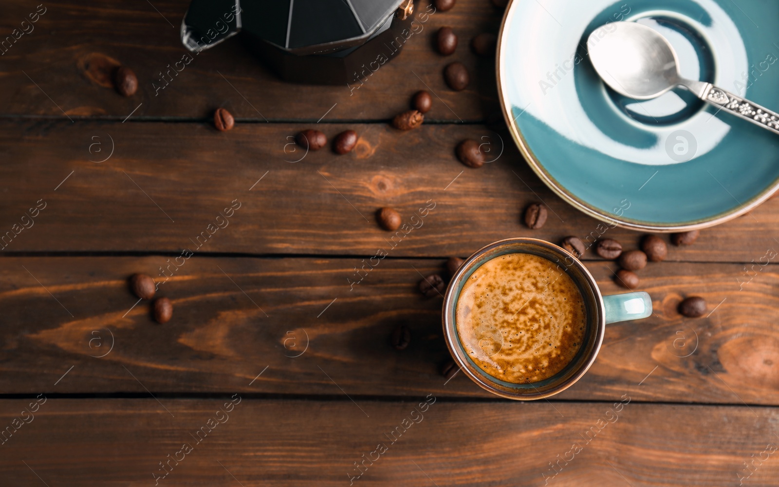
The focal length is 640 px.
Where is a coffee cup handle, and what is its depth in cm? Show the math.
Location: (627, 307)
Opposite edges: (603, 309), (651, 304)
Apparent size = sqrt((651 - 603)**2 + (309 - 304)**2) = 48 px
True size ~ 2.0 cm
Depth = focal length * true size / apparent size = 640 * 2.0 / 48 = 26.7 cm
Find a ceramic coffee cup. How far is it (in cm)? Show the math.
Location: (593, 313)
Opposite edges: (443, 329), (650, 306)
Apparent size = sqrt((650 - 443)**2 + (329 - 306)**2) = 208 px
True size ~ 8.5 cm
Depth = focal length * true size / apparent size = 640 * 8.5 / 208 = 26.2 cm
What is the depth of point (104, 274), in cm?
29.8
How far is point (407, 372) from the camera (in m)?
0.299
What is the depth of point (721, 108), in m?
0.283
